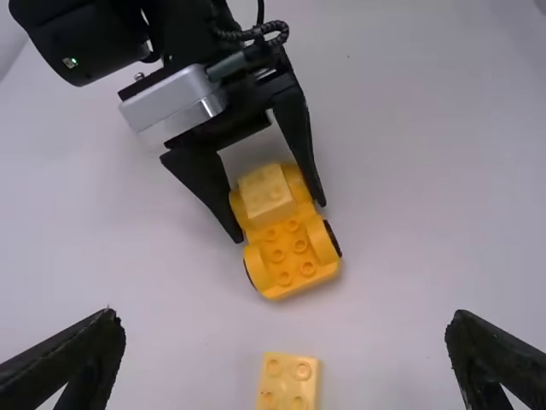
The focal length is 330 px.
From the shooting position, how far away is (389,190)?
0.245 meters

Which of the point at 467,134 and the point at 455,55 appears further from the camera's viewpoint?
the point at 455,55

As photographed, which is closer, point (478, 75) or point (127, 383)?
point (127, 383)

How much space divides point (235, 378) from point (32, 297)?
194 millimetres

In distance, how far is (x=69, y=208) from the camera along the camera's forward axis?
316 mm

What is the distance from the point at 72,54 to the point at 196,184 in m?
0.097

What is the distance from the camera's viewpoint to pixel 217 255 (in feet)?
0.830

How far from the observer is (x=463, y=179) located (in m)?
0.235

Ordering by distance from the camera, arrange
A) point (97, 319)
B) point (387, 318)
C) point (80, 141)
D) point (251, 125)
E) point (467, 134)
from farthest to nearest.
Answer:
1. point (80, 141)
2. point (467, 134)
3. point (251, 125)
4. point (387, 318)
5. point (97, 319)

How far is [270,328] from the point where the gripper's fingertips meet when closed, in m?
0.130

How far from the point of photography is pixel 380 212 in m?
0.238

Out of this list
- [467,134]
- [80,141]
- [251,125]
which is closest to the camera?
[251,125]

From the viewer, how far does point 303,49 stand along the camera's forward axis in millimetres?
349

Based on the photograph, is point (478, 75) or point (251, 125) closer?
point (251, 125)

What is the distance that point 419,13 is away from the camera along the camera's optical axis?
0.332 metres

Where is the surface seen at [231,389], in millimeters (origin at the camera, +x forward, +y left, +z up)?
(204, 30, -112)

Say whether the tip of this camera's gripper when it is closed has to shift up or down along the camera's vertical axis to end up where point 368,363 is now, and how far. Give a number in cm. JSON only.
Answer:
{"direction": "down", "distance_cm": 5.6}

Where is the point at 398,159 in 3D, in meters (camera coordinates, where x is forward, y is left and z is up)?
(0.256, -0.091, 0.038)

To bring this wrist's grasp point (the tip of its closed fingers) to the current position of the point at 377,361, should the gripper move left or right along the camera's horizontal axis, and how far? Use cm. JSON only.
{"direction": "right", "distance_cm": 5.6}

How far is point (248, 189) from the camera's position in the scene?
23.2 centimetres

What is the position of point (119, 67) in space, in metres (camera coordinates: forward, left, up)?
(0.195, 0.095, 0.083)

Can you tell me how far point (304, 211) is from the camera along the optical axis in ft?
0.741

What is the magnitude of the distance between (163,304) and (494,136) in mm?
275

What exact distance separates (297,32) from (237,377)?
0.343 m

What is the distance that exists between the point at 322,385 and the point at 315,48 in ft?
1.016

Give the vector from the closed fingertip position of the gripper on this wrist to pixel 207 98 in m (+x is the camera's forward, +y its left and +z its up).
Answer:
(0.061, 0.035, 0.086)

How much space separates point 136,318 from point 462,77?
32.5 centimetres
